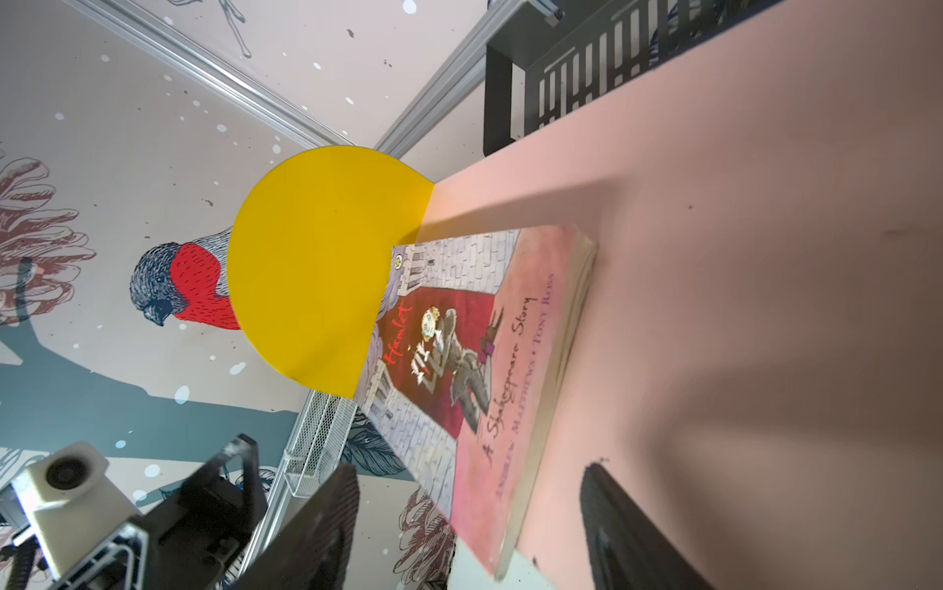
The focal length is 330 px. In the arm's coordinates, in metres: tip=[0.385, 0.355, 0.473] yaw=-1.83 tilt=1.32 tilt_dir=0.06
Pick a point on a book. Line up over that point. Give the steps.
Book: pixel (457, 392)
Going straight down, the gripper lands at: (565, 499)
Offset right in the picture: about -0.049 m
Offset up in the picture: about 0.051 m
Picture right, in the arm's axes = (cos(yaw), sin(yaw)) = (cos(-1.83), sin(-1.83)) = (-0.256, -0.967)
Picture up, in the arm's axes = (-sin(yaw), cos(yaw)) = (0.967, -0.256)
Move = offset right * picture right + offset up * picture up = -0.049 * (-0.256, -0.967) + 0.051 * (0.967, -0.256) = (0.062, 0.034) m
Goal = tip + move = (0.385, 0.355) + (0.062, 0.034) = (0.447, 0.389) m
Length of the move = sqrt(0.062^2 + 0.034^2) = 0.071 m
Lined up already (within 0.02 m)? 0.071 >= 0.02, so no
